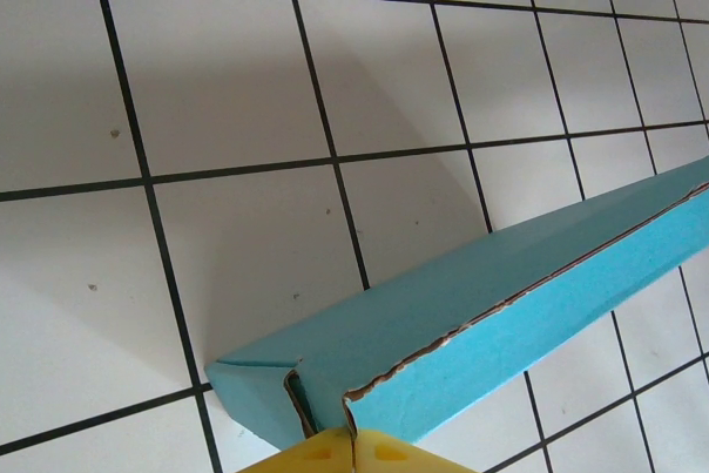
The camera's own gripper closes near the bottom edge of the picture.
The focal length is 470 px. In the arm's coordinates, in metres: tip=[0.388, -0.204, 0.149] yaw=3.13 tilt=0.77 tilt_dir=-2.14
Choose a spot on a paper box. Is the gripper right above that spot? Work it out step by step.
Paper box: pixel (399, 357)
Where the gripper would land: (231, 409)
Error right in the image ~ 0.010 m
Error up in the image ~ 0.019 m
Image right, in the arm's axes = (cos(yaw), sin(yaw)) = (cos(3.13), sin(3.13)) = (-1.000, 0.012)
Image up, in the arm's axes = (-sin(yaw), cos(yaw)) = (-0.012, -1.000)
Move = error right * image right + error up * image up = 0.010 * (-1.000, 0.012) + 0.019 * (-0.012, -1.000) = (-0.010, -0.019) m
Goal = tip + move = (0.388, -0.204) + (-0.010, -0.019) = (0.378, -0.223) m
Length of the move = sqrt((-0.010)**2 + (-0.019)**2) = 0.021 m
Lined up (within 0.02 m)? 0.021 >= 0.02, so no
